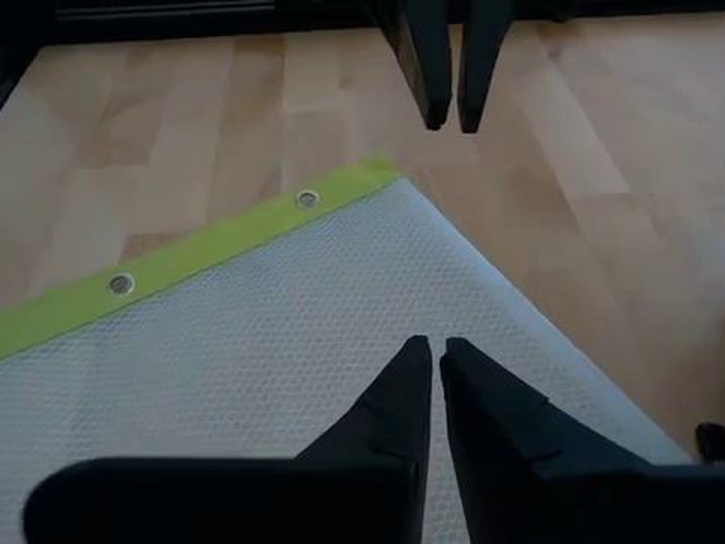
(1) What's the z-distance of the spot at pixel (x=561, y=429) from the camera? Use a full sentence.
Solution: From the lens, the spot at pixel (x=561, y=429) is about 64mm away.
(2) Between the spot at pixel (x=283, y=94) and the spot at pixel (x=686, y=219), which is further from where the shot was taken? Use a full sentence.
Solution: From the camera's viewpoint, the farther of the spot at pixel (x=686, y=219) and the spot at pixel (x=283, y=94) is the spot at pixel (x=283, y=94).
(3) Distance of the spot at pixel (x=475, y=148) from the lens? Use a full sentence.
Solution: The camera sees the spot at pixel (x=475, y=148) at a depth of 329mm.
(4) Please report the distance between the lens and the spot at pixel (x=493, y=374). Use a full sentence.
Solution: From the lens, the spot at pixel (x=493, y=374) is about 84mm away.
